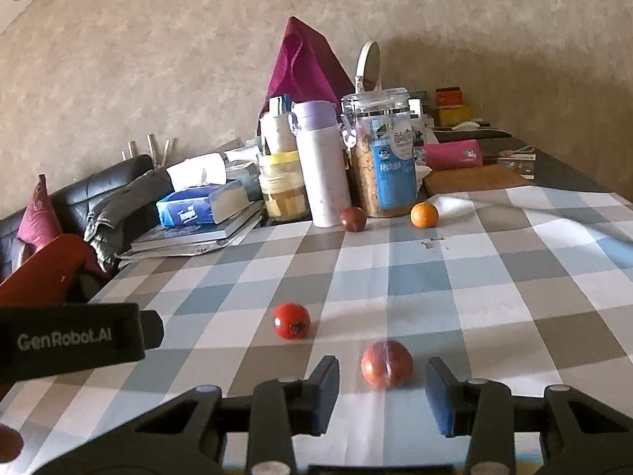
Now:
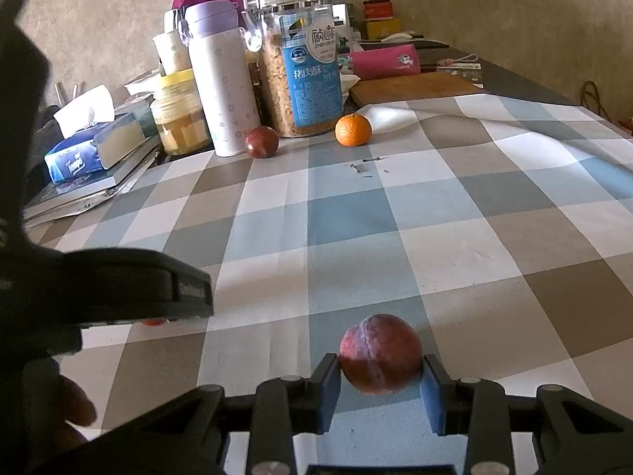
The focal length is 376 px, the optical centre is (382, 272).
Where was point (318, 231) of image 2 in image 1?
[395, 287]
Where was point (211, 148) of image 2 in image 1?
[309, 218]
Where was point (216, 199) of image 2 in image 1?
[317, 259]
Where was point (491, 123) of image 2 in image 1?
[532, 211]
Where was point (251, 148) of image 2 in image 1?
[344, 223]
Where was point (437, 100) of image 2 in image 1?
[491, 192]
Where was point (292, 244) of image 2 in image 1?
[376, 294]
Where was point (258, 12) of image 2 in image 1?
[353, 115]
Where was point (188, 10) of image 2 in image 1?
[296, 105]
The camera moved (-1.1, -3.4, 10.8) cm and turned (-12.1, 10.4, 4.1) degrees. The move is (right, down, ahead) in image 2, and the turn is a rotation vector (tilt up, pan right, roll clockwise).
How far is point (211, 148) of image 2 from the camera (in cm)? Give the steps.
In image 1: (309, 218)
Lens distortion: too large to triangulate
Estimated depth ~ 44.3 cm
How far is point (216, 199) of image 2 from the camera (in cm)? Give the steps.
In image 1: (317, 259)
Lens distortion: too large to triangulate
Estimated depth ~ 32.6 cm
